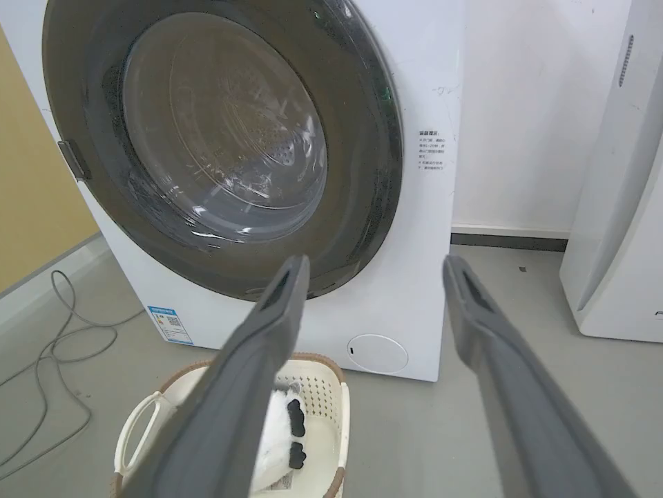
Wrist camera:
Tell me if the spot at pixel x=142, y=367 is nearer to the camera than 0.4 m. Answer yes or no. No
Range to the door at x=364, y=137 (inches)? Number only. 14.4
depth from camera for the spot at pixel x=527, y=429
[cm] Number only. 5.7
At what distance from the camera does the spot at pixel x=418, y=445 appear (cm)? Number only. 55.8
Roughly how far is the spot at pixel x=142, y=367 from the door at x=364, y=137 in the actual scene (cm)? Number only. 72.7
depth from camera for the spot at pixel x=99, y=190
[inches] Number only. 21.3
